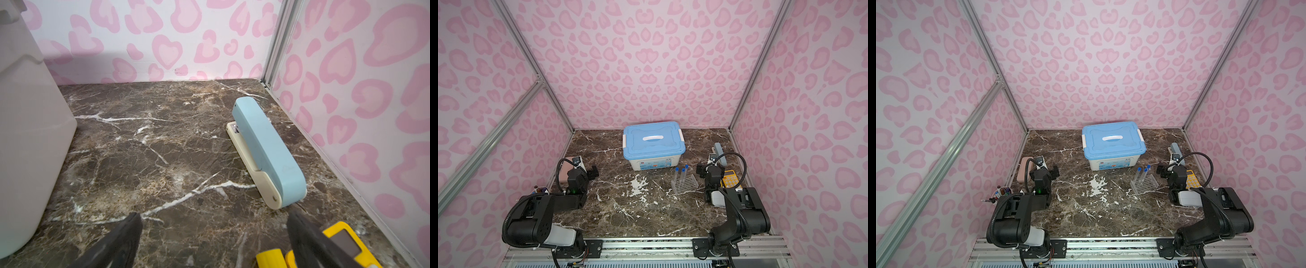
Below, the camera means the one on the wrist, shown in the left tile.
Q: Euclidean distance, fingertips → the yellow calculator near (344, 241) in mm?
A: 159
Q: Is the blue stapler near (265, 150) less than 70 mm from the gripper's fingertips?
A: no
